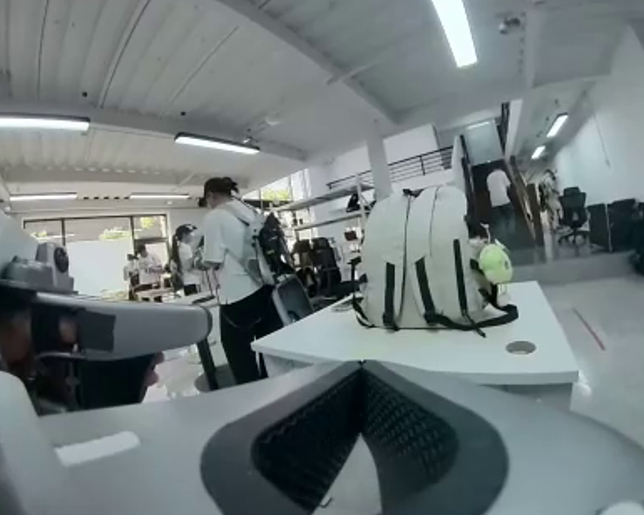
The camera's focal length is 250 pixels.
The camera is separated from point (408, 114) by 3.27 metres.
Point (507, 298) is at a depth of 0.50 metres.
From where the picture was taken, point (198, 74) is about 2.06 metres away.
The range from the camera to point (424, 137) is 4.66 metres.
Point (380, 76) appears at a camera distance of 2.45 metres.
